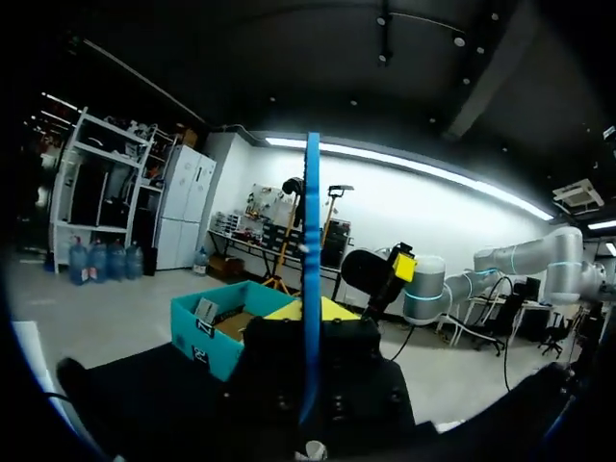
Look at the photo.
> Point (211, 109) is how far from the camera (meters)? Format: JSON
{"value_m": 3.214}
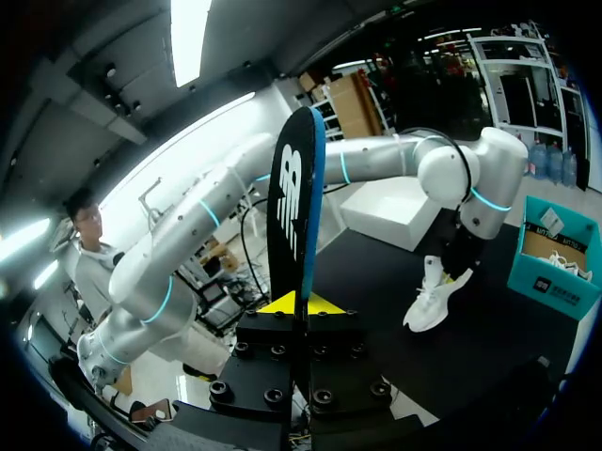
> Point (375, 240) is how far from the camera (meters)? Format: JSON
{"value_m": 0.832}
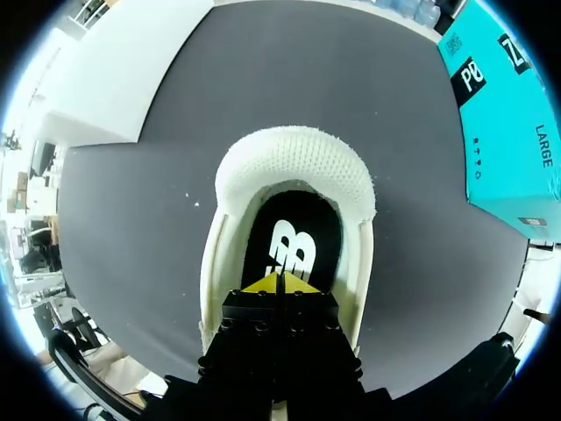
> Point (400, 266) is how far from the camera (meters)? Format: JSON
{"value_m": 0.143}
